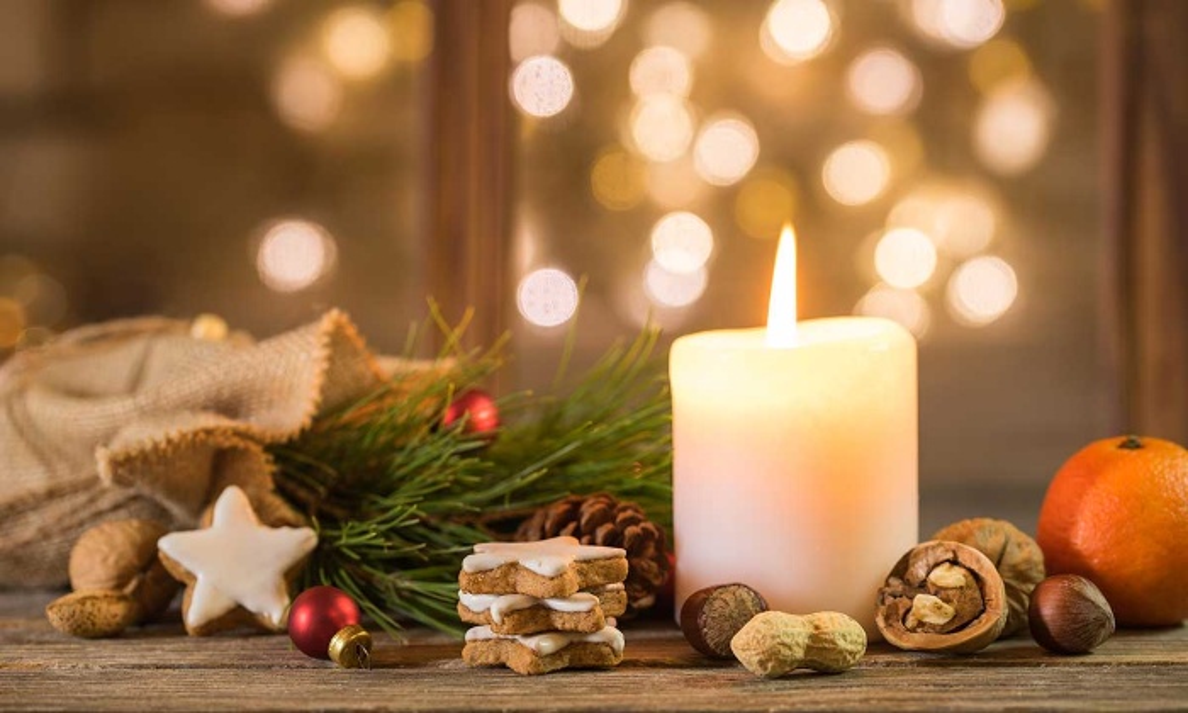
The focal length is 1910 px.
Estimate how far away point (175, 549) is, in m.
0.579
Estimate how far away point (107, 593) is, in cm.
59.0
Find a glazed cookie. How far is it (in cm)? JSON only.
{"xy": [540, 567], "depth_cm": 51.7}
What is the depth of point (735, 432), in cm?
55.9
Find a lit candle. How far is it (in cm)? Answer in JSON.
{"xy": [796, 455], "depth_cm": 55.5}
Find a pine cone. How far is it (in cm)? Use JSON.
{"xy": [608, 533], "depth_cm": 58.3}
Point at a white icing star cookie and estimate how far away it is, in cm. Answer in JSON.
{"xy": [537, 555], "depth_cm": 52.2}
